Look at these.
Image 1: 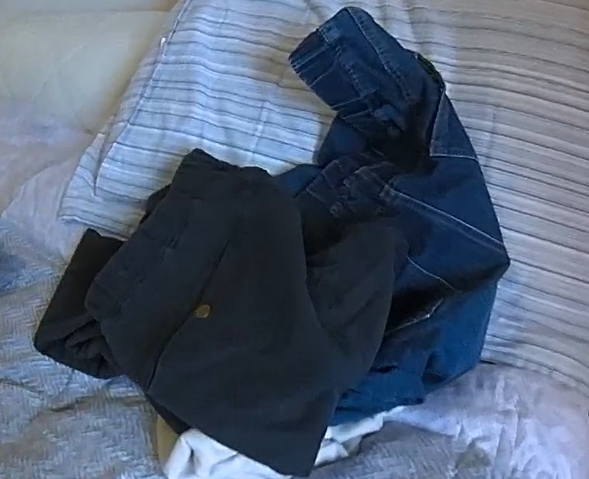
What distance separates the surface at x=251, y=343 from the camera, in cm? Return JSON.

{"value_cm": 45.8}

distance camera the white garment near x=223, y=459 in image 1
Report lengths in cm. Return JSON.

{"value_cm": 44.7}

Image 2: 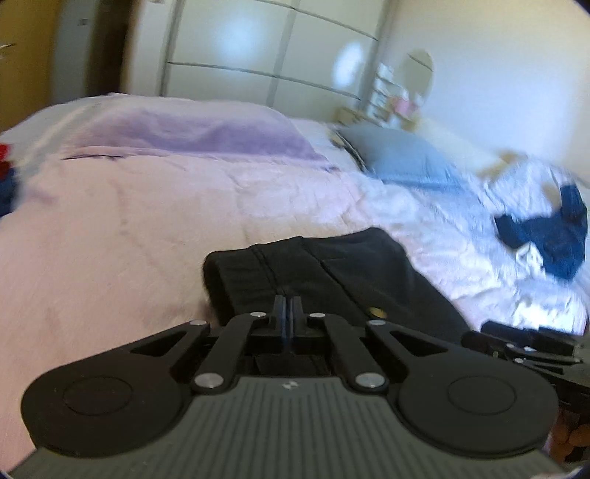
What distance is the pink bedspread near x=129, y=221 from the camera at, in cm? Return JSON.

{"value_cm": 35.7}

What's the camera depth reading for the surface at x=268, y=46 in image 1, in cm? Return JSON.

{"value_cm": 69.9}

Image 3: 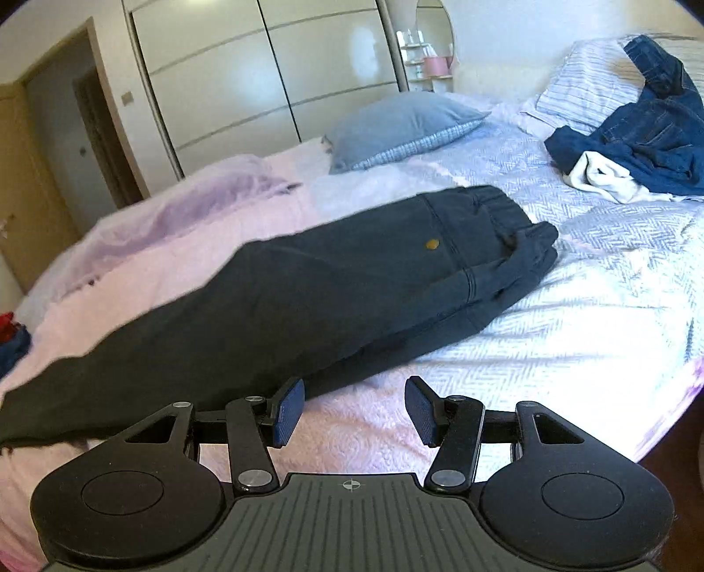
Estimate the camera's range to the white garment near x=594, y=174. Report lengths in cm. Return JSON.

{"value_cm": 36.8}

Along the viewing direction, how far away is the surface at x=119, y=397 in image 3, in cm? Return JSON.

{"value_cm": 24.8}

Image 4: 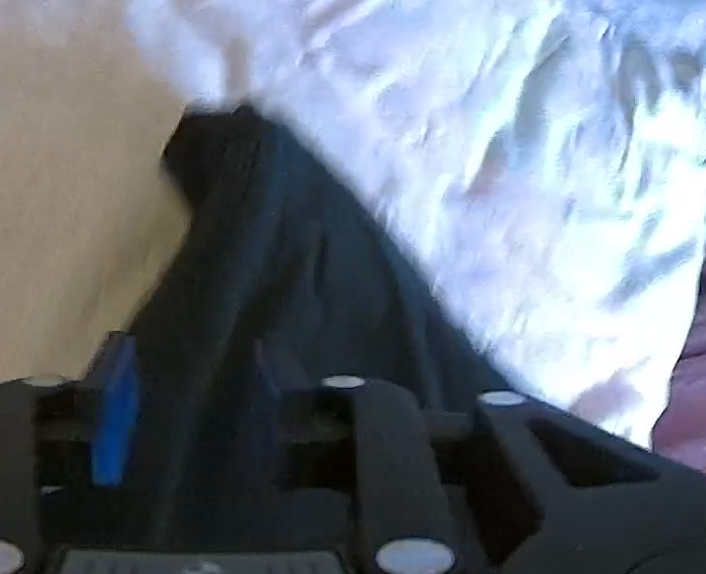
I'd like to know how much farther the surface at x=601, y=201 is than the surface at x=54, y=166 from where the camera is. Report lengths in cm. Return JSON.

{"value_cm": 17.7}

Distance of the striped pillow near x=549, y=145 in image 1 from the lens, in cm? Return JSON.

{"value_cm": 54.9}

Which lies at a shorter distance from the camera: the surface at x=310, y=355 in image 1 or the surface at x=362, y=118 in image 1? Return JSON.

{"value": "surface at x=310, y=355 in image 1"}

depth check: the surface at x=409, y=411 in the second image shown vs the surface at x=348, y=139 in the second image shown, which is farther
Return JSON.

{"value": "surface at x=348, y=139 in the second image shown"}

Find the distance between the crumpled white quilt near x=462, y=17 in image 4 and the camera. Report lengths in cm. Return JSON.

{"value_cm": 40.1}

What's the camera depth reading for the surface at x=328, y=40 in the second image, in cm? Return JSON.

{"value_cm": 179.1}

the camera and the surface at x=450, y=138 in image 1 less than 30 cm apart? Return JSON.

{"value": false}

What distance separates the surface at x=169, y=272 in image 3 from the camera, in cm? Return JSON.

{"value_cm": 56.6}

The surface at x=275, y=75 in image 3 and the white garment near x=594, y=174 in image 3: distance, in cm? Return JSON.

{"value_cm": 203.7}

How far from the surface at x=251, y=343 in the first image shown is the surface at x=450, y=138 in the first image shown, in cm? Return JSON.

{"value_cm": 25.6}

